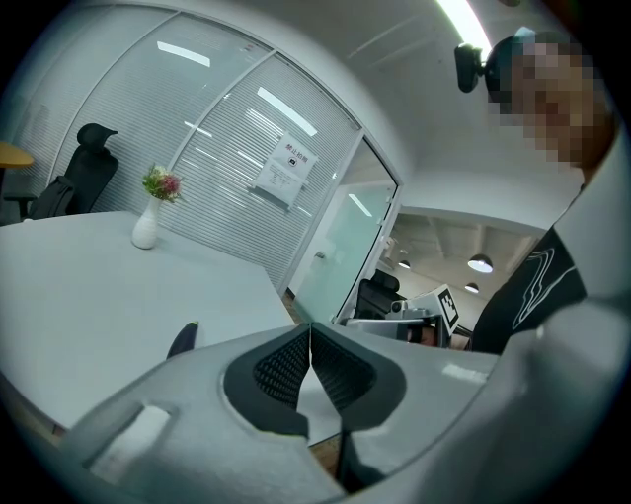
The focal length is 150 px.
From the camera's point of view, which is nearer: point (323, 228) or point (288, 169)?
Point (288, 169)

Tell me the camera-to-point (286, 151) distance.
39.2 inches

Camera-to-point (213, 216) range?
34.1 inches

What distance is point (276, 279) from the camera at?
48.2 inches

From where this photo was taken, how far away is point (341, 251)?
86.2 inches

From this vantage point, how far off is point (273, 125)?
35.4 inches

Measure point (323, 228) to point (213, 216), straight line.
78.1 inches

